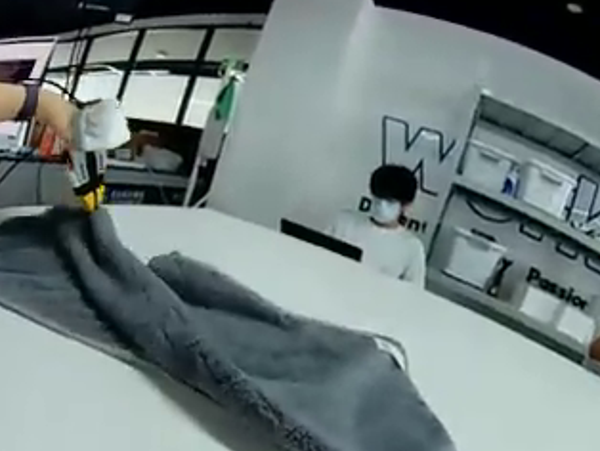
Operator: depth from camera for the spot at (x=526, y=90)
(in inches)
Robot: ~97 inches
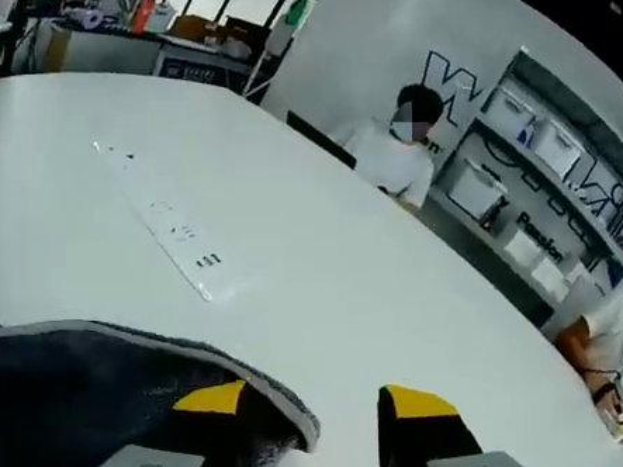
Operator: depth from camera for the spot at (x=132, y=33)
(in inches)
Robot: ~57 inches
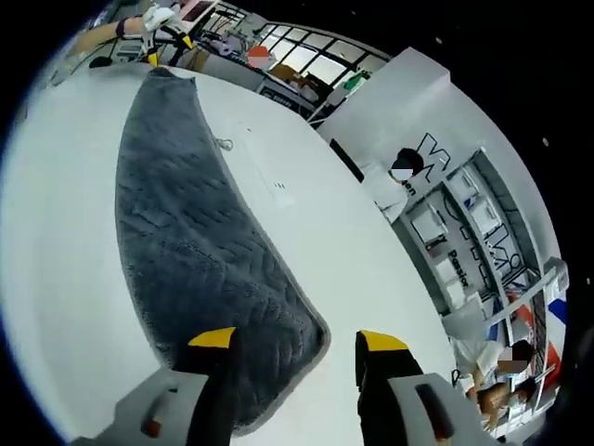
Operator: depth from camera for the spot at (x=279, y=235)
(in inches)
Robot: ~11 inches
